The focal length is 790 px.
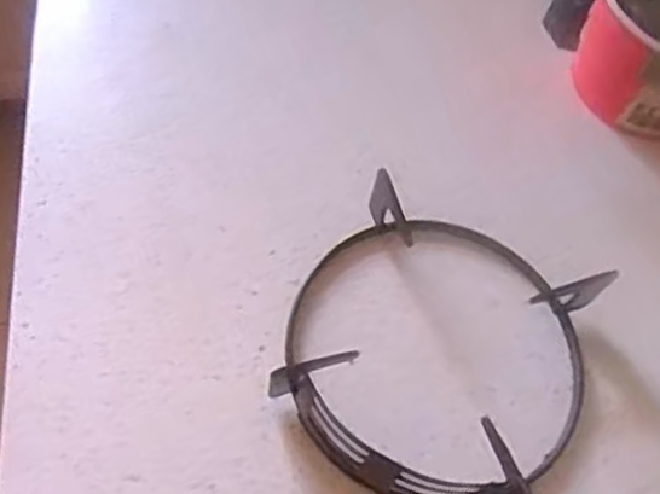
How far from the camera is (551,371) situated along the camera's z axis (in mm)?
558

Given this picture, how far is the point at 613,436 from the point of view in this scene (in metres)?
0.55

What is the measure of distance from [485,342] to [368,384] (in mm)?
86

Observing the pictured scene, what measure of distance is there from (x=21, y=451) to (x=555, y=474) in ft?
1.11

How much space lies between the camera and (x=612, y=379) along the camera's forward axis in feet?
1.86

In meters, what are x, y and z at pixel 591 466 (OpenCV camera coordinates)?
(0.160, 0.136, 0.536)

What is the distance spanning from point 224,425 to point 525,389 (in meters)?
0.20

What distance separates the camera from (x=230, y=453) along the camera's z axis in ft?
1.70

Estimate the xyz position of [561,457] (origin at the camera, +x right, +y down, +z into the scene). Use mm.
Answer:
(142, 131, 536)

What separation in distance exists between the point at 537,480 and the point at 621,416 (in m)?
0.08

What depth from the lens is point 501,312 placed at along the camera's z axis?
57.1 centimetres

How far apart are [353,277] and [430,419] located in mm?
106

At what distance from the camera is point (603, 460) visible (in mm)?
539

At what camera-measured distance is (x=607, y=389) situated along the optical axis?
1.852 feet

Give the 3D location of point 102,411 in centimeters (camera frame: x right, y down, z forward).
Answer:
(-15.1, 10.8, 51.9)

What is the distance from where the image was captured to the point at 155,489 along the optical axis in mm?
504

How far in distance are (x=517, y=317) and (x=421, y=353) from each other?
72mm

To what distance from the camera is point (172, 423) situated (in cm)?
52.2
